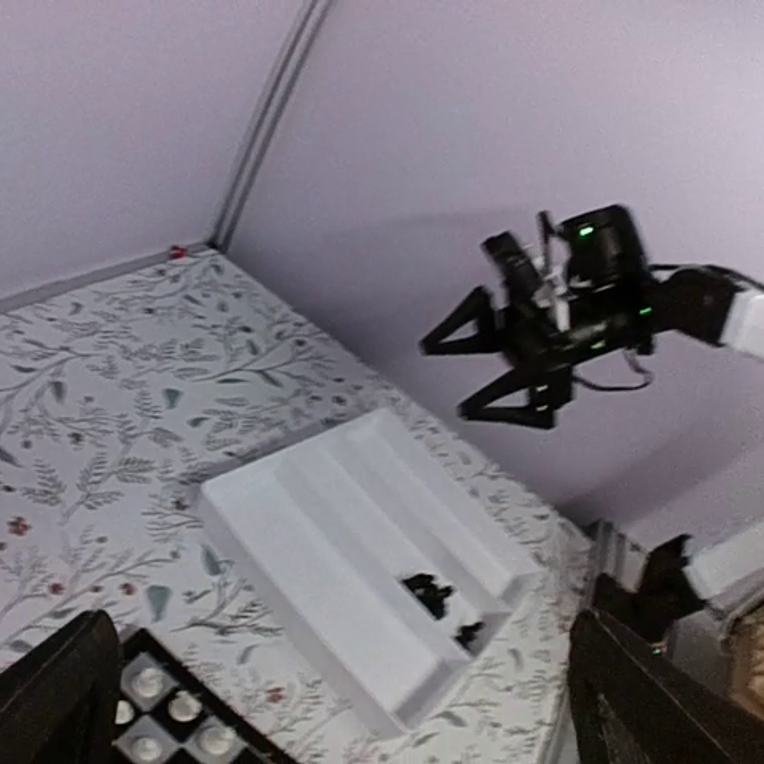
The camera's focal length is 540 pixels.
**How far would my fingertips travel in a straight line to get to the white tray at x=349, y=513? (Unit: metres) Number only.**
0.443

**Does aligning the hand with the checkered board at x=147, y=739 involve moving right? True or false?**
False.

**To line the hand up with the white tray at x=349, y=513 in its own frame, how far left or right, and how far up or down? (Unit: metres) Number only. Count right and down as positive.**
(0.005, 0.264)

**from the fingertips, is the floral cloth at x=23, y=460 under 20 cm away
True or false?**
False.

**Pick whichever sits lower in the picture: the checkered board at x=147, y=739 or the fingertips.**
The checkered board at x=147, y=739.

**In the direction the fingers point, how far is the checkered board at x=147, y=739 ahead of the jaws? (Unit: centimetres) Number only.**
8.7

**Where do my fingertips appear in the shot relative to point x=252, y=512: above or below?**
Below.

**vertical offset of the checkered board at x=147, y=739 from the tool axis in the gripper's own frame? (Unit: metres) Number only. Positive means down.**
0.241

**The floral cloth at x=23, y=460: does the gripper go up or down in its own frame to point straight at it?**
down

